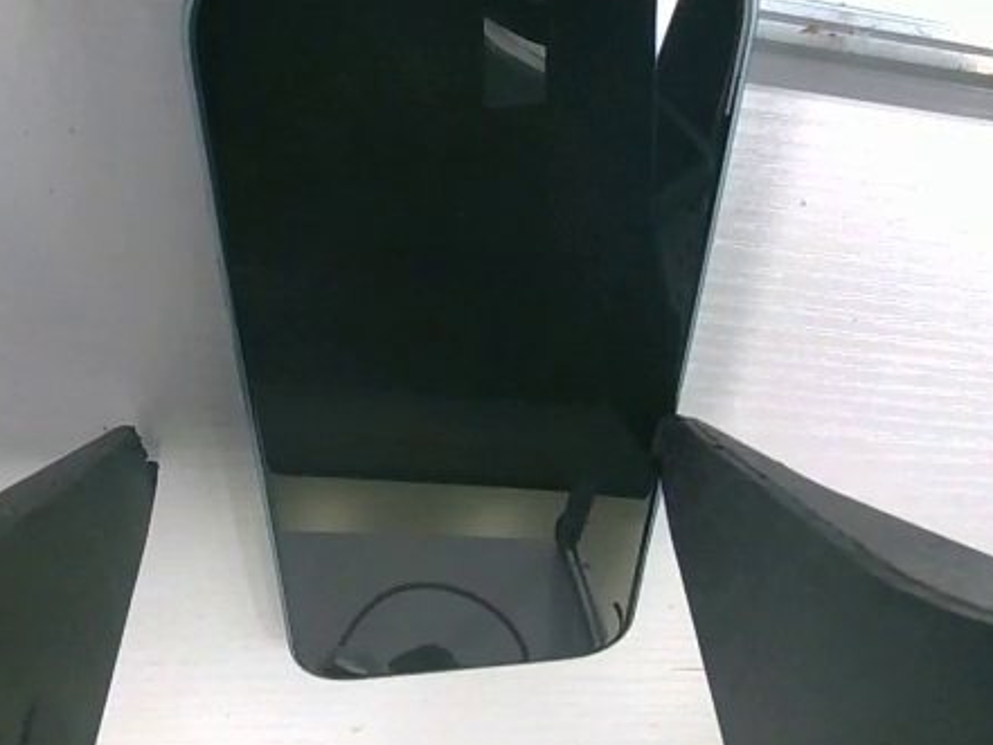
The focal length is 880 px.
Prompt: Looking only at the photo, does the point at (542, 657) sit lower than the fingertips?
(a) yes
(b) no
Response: (a) yes

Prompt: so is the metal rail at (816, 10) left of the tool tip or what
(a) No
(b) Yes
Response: (a) No

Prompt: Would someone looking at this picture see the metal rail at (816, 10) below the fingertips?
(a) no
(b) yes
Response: (a) no

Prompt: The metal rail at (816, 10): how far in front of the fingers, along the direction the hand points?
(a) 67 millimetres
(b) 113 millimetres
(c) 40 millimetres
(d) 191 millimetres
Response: (c) 40 millimetres

